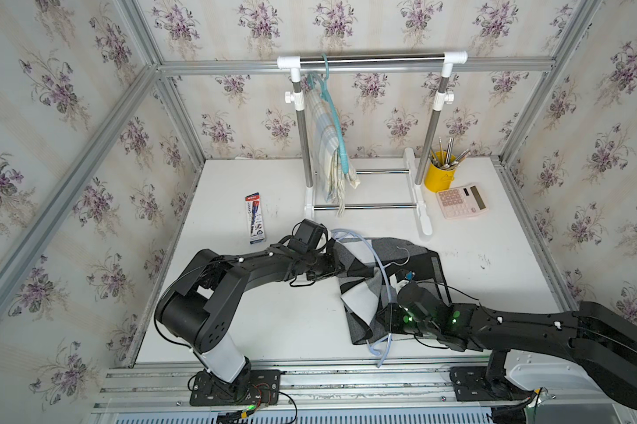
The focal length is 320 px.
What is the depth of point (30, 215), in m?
0.59
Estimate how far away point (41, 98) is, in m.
0.61
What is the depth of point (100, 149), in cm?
70.9
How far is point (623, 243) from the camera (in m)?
0.79
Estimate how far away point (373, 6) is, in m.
0.87
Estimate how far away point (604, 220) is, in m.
0.85
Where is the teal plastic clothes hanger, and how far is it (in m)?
(324, 88), 0.795 m
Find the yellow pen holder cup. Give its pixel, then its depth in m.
(435, 178), 1.085 m
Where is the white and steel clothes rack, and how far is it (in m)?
(443, 96), 0.817 m
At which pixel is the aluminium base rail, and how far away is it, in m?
(371, 400), 0.737 m
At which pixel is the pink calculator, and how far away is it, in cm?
(467, 200), 108.0 cm
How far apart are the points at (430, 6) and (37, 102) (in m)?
0.92
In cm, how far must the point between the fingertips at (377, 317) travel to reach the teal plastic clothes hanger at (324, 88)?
60.2
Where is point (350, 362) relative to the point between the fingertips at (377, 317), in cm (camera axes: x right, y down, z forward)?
-7.1, 10.5, -2.5
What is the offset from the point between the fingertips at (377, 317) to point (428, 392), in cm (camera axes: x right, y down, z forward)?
10.9, 13.8, -9.0
